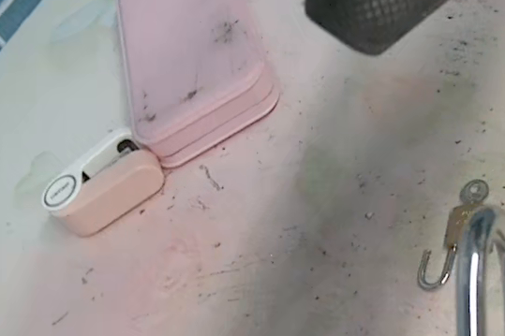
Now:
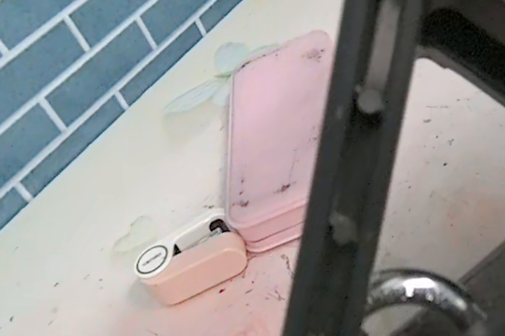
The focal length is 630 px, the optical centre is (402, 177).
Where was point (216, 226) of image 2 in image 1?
[124, 146]
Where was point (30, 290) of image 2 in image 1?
out of view
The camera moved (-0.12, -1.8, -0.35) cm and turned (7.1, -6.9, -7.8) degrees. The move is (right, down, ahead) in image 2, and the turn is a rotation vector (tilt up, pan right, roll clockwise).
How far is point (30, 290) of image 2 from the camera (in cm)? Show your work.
Same point in image 1: out of view, so can't triangulate
Estimated depth: about 46.0 cm
